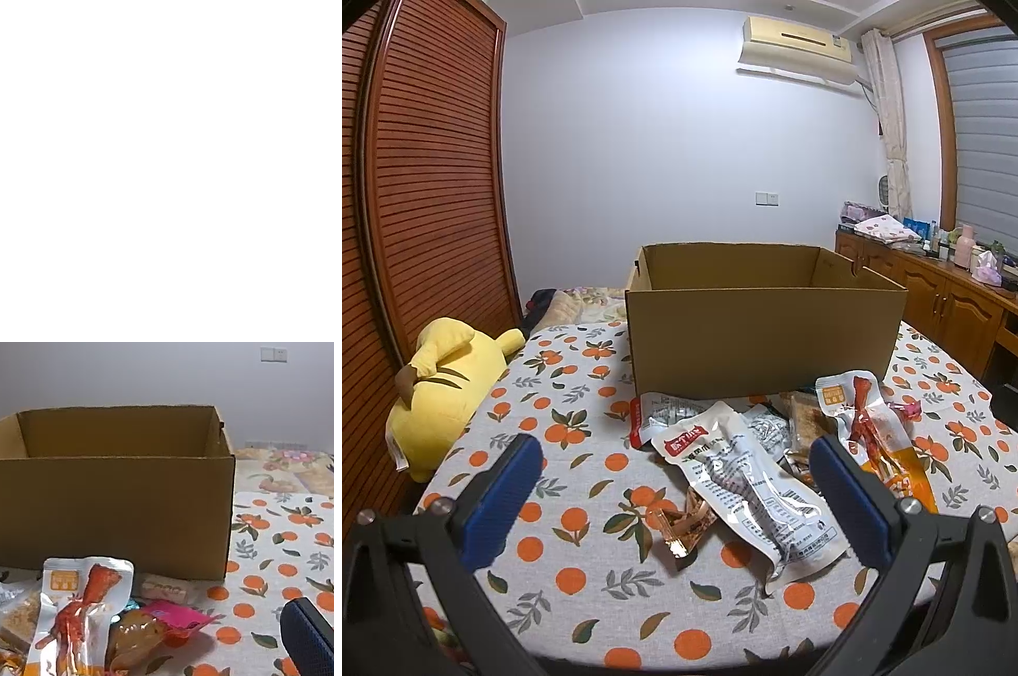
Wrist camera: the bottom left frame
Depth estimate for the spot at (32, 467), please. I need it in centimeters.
Approximately 29.3cm
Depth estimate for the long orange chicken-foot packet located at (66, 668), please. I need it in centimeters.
Approximately 20.7cm
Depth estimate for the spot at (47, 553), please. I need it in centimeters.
Approximately 33.8cm
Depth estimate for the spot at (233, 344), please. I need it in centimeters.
Approximately 201.6cm
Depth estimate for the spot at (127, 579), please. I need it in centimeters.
Approximately 26.0cm
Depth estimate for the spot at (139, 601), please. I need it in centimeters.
Approximately 31.1cm
